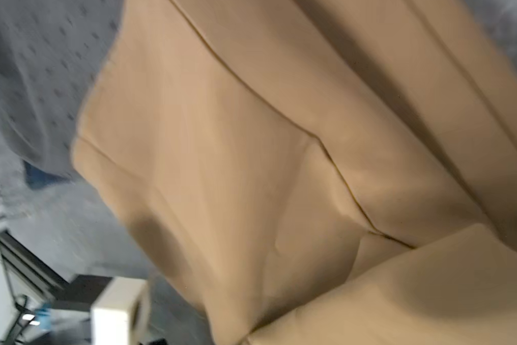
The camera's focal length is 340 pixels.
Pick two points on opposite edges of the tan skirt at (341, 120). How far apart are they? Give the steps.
True span ≈ 21.9 cm
Edges: (132, 236), (489, 40)
Span in pixels = √((489 - 132)² + (236 - 40)²) = 407 px
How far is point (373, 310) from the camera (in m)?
0.128
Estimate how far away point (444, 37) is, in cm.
12.7
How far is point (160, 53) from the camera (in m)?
0.159
